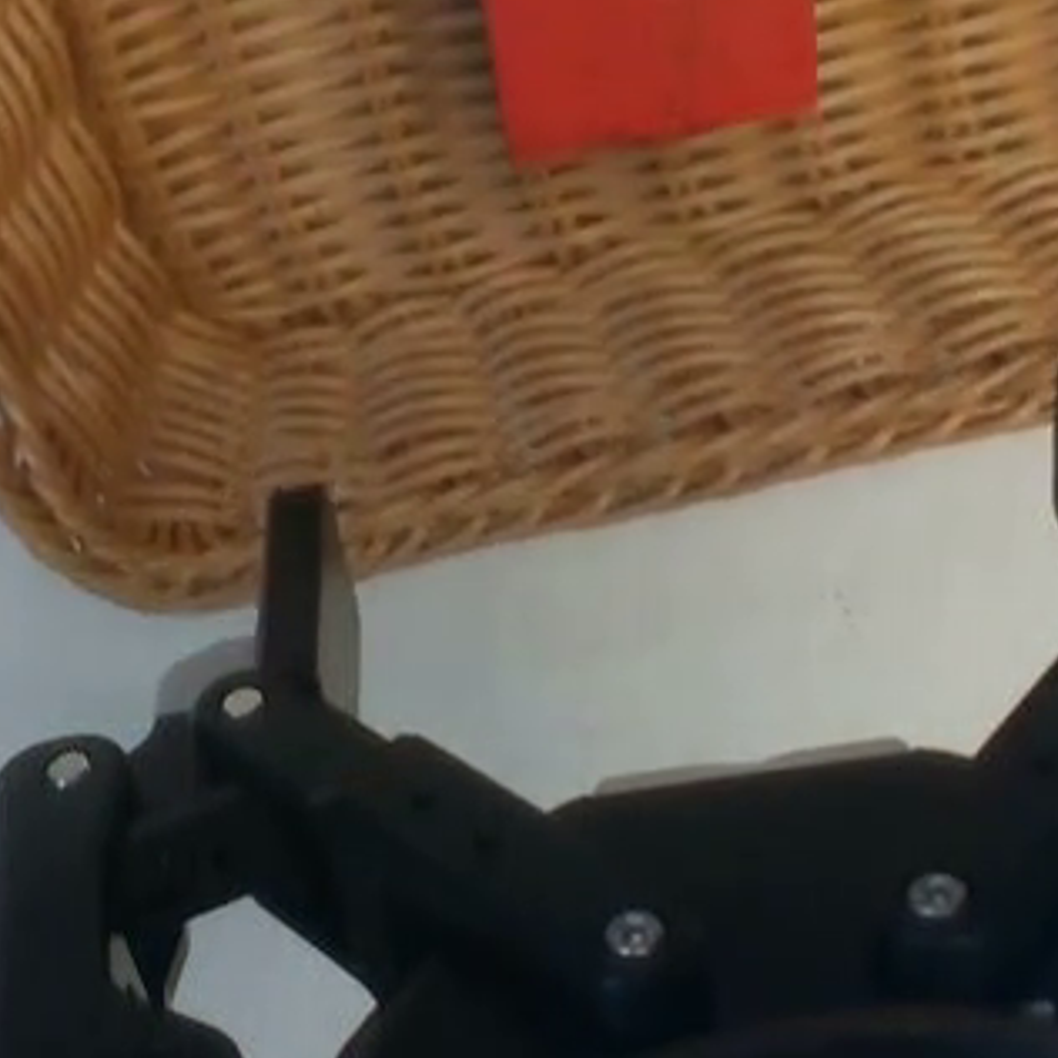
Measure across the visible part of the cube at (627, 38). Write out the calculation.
True size ≈ 4.9 cm
Edge pixels: (490, 38), (815, 38)
Apparent size = 815 - 490 = 325 px
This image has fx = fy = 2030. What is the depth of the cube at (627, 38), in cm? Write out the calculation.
Distance = focal length · true size / apparent size = 2030 · 4.9 / 325 = 30.6 cm
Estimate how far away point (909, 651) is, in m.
0.46
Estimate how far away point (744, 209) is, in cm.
38.3
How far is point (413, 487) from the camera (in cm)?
36.3
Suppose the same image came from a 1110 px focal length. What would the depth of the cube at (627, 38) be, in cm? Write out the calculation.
Distance = focal length · true size / apparent size = 1110 · 4.9 / 325 = 16.7 cm
